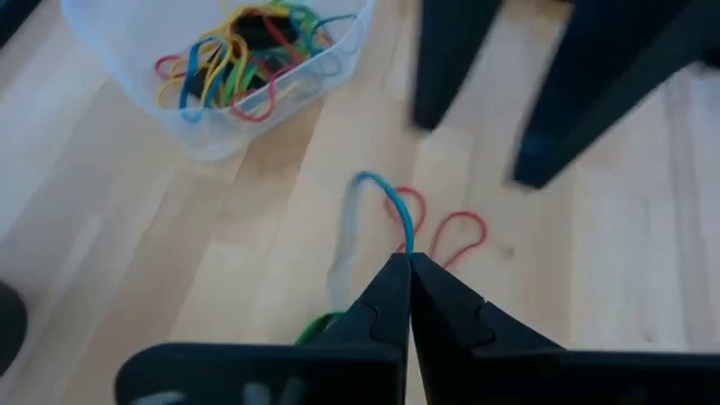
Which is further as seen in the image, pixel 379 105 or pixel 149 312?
pixel 379 105

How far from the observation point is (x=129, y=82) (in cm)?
32.0

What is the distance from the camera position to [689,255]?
0.306 meters

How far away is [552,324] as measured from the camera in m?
0.275

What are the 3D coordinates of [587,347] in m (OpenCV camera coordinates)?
(0.169, 0.106, 0.271)

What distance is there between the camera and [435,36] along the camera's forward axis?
0.089 m

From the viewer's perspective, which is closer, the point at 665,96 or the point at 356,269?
the point at 356,269

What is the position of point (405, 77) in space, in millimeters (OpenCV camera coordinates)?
(41, -124, 350)

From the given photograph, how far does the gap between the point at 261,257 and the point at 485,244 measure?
177 millimetres

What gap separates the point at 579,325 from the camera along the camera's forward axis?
276 mm

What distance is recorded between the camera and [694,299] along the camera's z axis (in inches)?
11.51

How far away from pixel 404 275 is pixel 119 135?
1.021ft

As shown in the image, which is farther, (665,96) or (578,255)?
(665,96)

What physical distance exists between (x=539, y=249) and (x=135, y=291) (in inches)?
12.22

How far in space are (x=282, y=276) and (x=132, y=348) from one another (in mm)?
110

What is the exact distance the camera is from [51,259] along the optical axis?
26.1 cm

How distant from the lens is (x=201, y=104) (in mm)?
290
